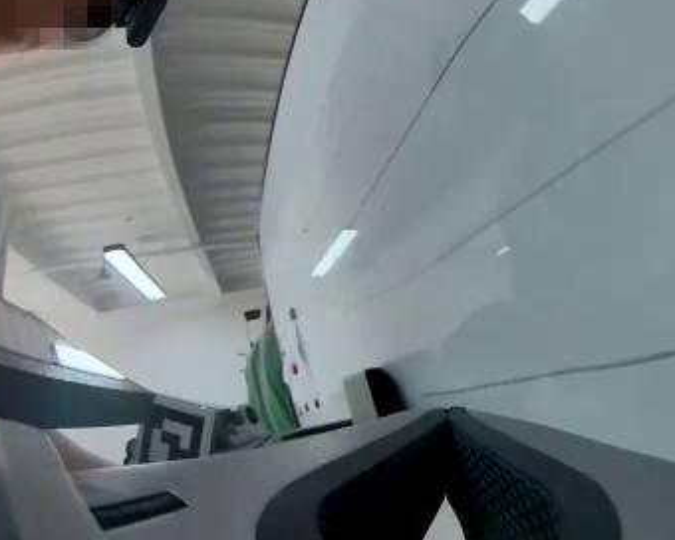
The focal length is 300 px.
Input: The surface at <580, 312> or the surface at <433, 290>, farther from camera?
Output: The surface at <433, 290>.
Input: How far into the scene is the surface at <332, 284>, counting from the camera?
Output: 41.2 centimeters.
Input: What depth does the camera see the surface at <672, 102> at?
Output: 4.8 centimeters.
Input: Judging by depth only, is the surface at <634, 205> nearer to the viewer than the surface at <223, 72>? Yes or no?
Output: Yes.
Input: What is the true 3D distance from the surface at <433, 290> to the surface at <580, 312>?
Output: 10.6 centimeters.
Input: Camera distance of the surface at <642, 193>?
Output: 6.4 centimeters.
